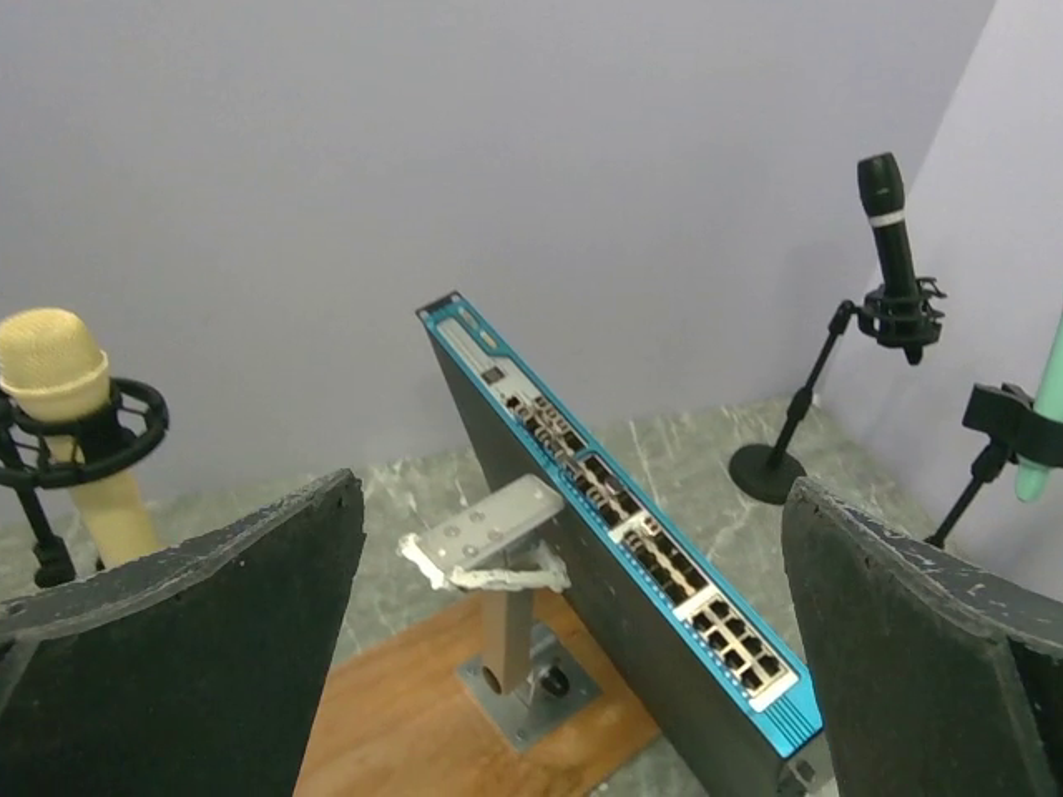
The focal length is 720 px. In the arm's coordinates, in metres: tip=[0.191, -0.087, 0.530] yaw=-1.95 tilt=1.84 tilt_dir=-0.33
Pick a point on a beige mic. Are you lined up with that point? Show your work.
Beige mic: at (52, 361)
Where the gripper would land if lowered vertically: below the image
Offset right in the image ≈ -0.262 m
Offset up in the image ≈ 0.203 m
Image right, in the arm's axes = (cos(yaw), sin(yaw)) = (cos(-1.95), sin(-1.95)) = (-0.370, -0.929)
Image up, in the arm's axes = (-sin(yaw), cos(yaw)) = (0.929, -0.370)
Move = offset right · image right + offset up · image up = -0.262 · (-0.370, -0.929) + 0.203 · (0.929, -0.370) = (0.286, 0.168) m
New position = tip + move = (0.191, -0.087) + (0.286, 0.168) = (0.477, 0.081) m
Length of the move = √(0.286² + 0.168²) = 0.332 m
Lined up (within 0.02 m)? 0.332 ≥ 0.02, so no
